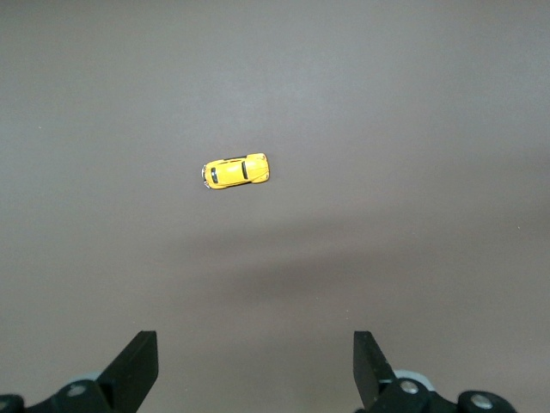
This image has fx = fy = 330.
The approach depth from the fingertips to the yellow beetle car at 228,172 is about 15 in.
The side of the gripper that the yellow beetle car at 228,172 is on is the left.
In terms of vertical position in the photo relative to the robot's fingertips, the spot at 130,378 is further down.
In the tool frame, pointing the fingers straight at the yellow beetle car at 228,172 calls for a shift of 3 in to the left and 4 in up.
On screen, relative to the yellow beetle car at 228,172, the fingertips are lower.
